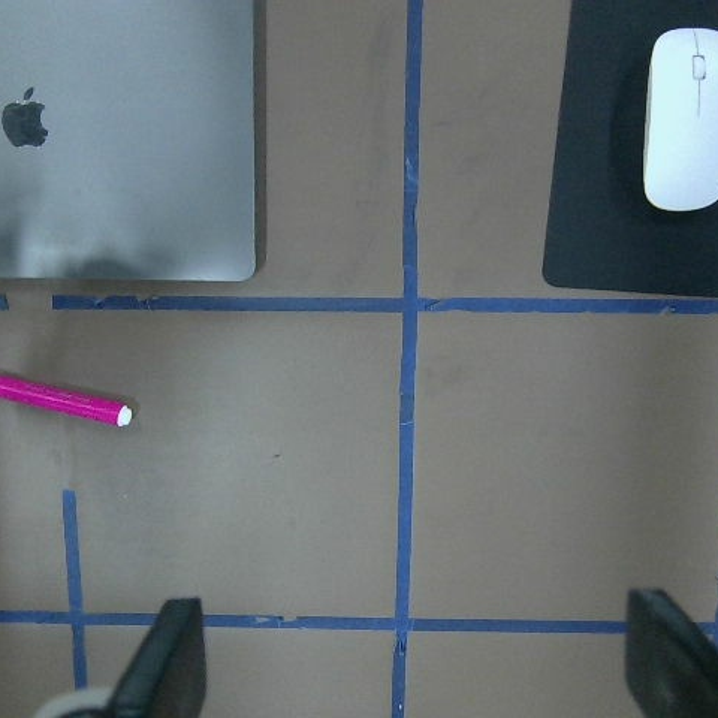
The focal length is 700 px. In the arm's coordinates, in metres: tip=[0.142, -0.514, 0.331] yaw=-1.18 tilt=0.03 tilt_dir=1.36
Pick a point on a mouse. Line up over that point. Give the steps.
Mouse: pixel (693, 97)
Spot straight below the gripper: (387, 394)
Gap right in the picture ~ 0.194 m
Gap up in the picture ~ 0.190 m
Picture right, in the arm's axes = (cos(yaw), sin(yaw)) = (cos(-1.18), sin(-1.18)) = (0.381, -0.925)
Picture up, in the arm's axes = (-sin(yaw), cos(yaw)) = (0.925, 0.381)
Move = gap right * picture right + gap up * picture up = 0.194 * (0.381, -0.925) + 0.190 * (0.925, 0.381) = (0.250, -0.107) m
Goal = tip + move = (0.142, -0.514) + (0.250, -0.107) = (0.392, -0.621) m
Distance to move = sqrt(0.250**2 + (-0.107)**2) = 0.272 m
Lined up already (within 0.02 m)? 0.272 >= 0.02, so no
